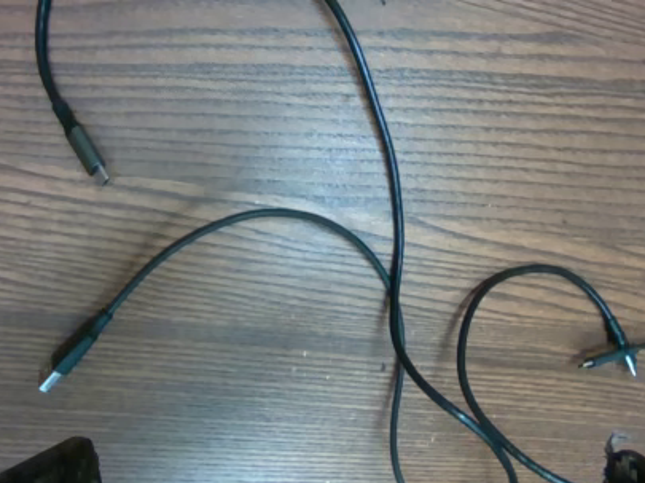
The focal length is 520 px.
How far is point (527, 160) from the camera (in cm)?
30.9
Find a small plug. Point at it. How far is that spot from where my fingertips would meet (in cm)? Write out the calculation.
Where the fingertips would meet: pixel (354, 471), depth ≈ 9.5 cm
Small plug: pixel (75, 348), depth ≈ 25.6 cm
Ahead = object depth - fingertip depth = 25.6 - 9.5 = 16.1 cm
Right of the fingertips ≈ -14.0 cm
Down from the fingertips ≈ -0.4 cm
Distance = √(ahead² + right² + down²) = √(16.1² + (-14.0)² + (-0.4)²) = 21.3 cm
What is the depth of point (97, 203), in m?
0.26
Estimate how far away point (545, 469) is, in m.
0.34
